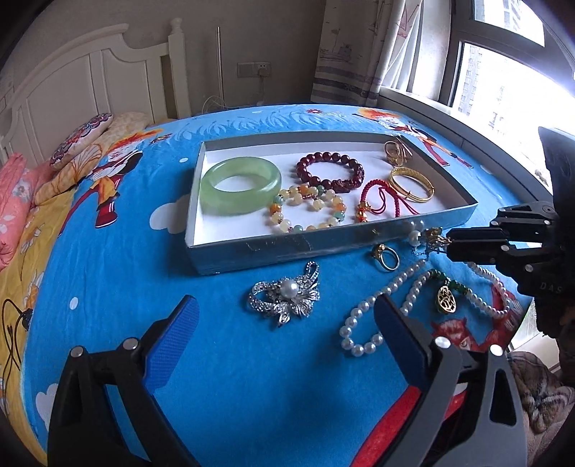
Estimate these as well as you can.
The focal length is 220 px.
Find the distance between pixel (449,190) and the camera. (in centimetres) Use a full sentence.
From where the picture was taken, pixel (449,190) is about 22.2 centimeters away.
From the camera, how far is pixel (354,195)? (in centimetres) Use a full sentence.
The distance from the camera to pixel (354,195) is 21.7 centimeters.
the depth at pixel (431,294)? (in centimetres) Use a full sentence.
From the look of it, pixel (431,294) is 14.4 centimeters from the camera.
